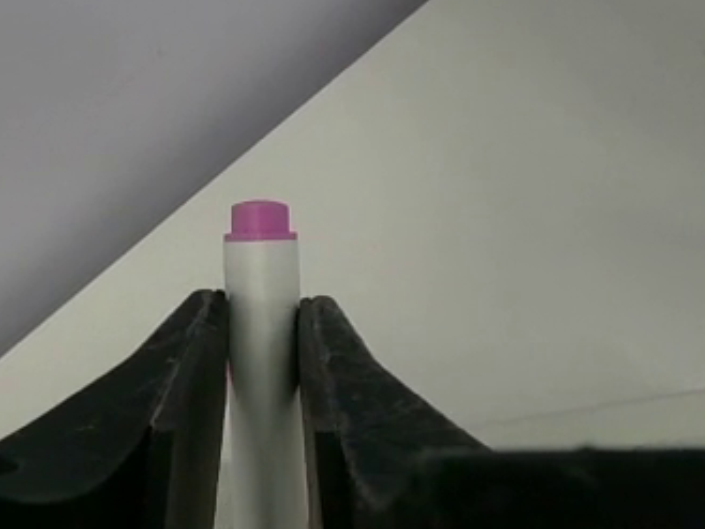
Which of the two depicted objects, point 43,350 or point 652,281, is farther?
point 43,350

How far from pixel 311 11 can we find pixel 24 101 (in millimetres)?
141

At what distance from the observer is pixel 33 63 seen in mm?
306

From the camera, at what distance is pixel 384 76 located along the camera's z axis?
384 millimetres

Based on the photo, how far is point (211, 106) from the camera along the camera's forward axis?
0.381 m

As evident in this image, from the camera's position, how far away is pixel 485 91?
0.369 metres

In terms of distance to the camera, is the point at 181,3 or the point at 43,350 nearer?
the point at 181,3

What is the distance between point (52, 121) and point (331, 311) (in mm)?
236

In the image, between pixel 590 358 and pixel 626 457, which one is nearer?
pixel 626 457

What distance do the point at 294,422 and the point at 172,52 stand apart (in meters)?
0.246

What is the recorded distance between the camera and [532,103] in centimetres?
36.1

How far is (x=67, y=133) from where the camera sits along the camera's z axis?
1.105ft

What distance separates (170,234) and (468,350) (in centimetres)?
14.4

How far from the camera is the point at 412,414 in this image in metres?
0.092

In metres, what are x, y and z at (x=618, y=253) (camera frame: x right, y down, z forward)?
(0.099, -0.004, 0.323)

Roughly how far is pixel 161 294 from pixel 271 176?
71 mm

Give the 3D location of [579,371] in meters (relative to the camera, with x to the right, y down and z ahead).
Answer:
(0.080, 0.038, 0.306)

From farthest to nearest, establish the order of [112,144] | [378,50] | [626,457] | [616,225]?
[378,50] → [112,144] → [616,225] → [626,457]

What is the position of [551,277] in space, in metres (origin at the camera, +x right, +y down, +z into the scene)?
(0.075, 0.004, 0.325)

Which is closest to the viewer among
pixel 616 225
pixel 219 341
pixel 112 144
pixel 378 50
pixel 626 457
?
pixel 626 457

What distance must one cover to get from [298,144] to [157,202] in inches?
2.97

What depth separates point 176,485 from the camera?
0.310 feet

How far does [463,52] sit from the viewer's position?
38.0 centimetres
